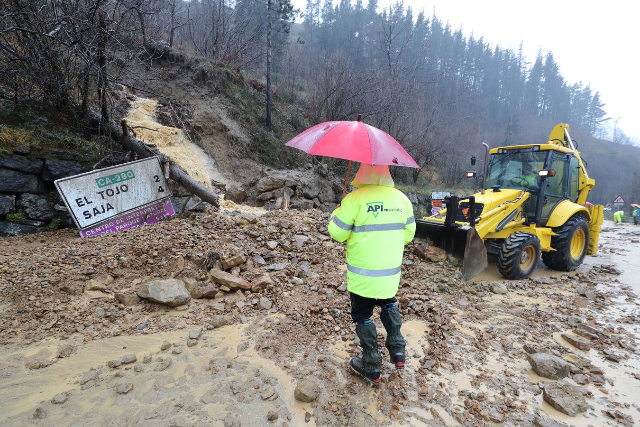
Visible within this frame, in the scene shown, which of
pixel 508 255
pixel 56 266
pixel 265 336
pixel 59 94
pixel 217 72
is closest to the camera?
pixel 265 336

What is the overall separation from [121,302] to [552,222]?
23.8ft

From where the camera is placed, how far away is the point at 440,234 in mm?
5344

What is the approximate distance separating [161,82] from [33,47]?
5.73m

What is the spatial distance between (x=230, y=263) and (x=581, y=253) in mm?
7261

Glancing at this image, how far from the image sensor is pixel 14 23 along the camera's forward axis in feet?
16.9

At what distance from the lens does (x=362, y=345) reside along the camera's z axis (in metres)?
2.34

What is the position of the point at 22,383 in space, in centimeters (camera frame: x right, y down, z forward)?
(-224, 128, 225)

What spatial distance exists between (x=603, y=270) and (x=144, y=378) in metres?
8.34

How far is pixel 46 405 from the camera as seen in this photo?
205 cm

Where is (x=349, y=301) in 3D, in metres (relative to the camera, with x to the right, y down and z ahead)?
(0.35, 1.06, 3.62)

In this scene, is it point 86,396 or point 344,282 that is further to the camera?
point 344,282

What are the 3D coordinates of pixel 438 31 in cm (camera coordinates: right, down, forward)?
(1939, -2980, 4891)

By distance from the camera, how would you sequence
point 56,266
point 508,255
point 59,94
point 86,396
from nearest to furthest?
point 86,396 < point 56,266 < point 508,255 < point 59,94

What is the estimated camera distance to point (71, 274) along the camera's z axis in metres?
3.54

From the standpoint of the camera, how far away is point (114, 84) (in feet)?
24.2

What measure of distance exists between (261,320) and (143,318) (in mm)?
1237

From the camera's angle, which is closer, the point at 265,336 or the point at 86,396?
the point at 86,396

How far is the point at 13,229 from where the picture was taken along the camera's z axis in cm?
490

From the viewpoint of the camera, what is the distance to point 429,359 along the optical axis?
276cm

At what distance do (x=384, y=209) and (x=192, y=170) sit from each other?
7552 mm

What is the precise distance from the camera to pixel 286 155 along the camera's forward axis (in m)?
11.8

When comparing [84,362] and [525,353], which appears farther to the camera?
[525,353]
